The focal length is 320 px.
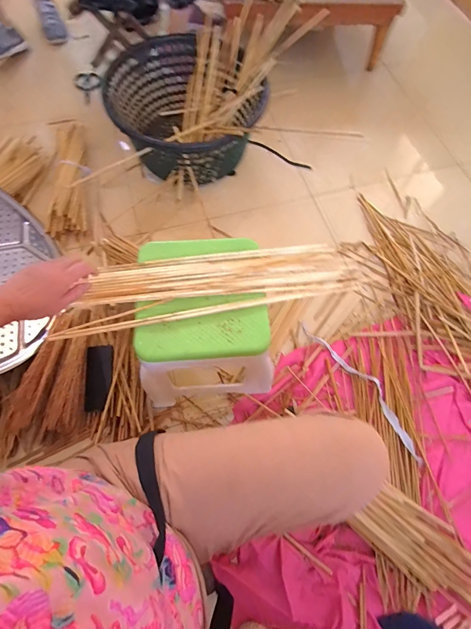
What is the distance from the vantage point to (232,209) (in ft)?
3.465

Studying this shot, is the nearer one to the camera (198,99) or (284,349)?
(284,349)

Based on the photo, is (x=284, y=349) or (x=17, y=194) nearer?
(x=284, y=349)

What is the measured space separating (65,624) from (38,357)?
0.691 m

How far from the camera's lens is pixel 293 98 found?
1332mm

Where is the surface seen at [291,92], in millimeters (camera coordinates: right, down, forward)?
(237, -933, 1355)

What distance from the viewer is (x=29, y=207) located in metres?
1.083

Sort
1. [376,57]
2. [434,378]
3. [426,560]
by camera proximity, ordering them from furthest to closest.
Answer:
[376,57], [434,378], [426,560]

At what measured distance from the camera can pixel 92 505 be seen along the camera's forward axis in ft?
1.067

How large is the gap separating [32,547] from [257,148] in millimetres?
1239

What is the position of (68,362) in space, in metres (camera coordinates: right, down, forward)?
(-0.408, 0.118, 0.787)

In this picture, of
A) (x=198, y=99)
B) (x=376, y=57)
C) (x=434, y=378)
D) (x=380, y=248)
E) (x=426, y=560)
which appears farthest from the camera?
(x=376, y=57)

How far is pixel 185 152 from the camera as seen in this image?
93.4 cm

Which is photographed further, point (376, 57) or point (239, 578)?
point (376, 57)

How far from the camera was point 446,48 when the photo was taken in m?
1.611

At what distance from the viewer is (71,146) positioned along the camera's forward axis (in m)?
1.099

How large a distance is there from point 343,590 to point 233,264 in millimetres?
715

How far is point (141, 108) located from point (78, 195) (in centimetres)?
44.6

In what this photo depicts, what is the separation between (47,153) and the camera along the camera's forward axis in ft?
3.624

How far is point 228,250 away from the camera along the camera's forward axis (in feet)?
2.084

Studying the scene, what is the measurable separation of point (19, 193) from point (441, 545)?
1.524 metres

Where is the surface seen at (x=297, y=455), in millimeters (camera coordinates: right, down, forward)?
(76, 172, 393)

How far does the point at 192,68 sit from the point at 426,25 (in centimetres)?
139.0
